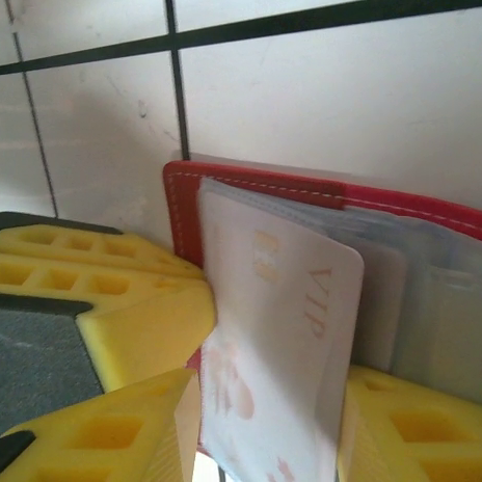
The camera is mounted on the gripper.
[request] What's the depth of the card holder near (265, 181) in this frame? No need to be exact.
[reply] Relative to the camera, the card holder near (265, 181) sits at a depth of 10 cm.
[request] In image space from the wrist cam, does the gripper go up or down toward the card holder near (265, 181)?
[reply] From the wrist cam's viewpoint, getting the tool on the card holder near (265, 181) means going up.
